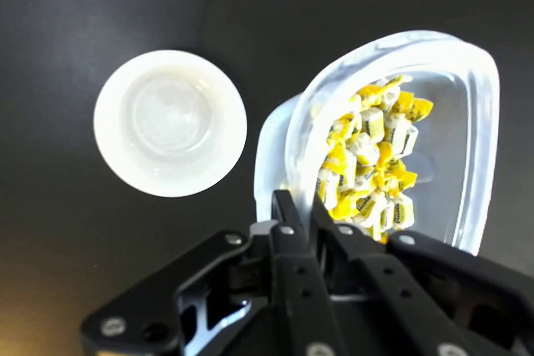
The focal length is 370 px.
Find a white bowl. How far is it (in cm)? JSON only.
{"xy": [169, 122], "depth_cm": 47.2}
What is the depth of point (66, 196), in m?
0.502
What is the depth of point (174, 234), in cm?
53.6
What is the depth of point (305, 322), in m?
0.077
